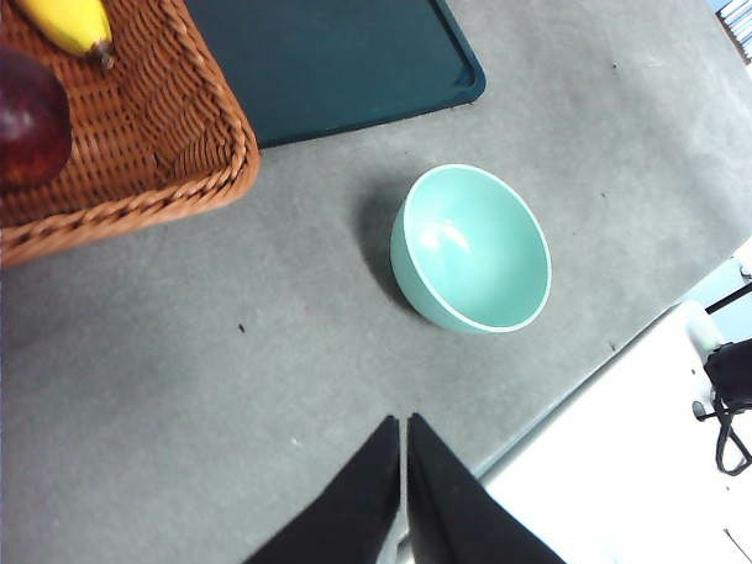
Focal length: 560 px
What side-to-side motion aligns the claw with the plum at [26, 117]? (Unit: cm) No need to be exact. 16 cm left
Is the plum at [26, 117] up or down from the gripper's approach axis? Up
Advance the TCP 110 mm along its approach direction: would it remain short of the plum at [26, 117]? Yes
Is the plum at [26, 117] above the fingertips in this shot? Yes
